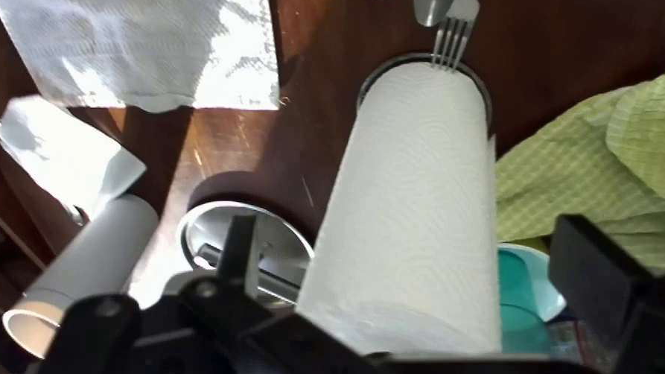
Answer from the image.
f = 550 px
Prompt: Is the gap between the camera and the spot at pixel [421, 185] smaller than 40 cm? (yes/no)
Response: yes

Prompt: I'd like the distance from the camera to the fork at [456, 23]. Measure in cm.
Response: 45.8 cm

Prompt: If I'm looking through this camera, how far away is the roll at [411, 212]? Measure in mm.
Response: 325 mm

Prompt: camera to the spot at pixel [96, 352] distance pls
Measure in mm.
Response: 92 mm

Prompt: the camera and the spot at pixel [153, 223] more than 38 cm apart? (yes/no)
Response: yes

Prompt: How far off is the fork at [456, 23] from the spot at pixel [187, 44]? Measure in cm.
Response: 25.3 cm

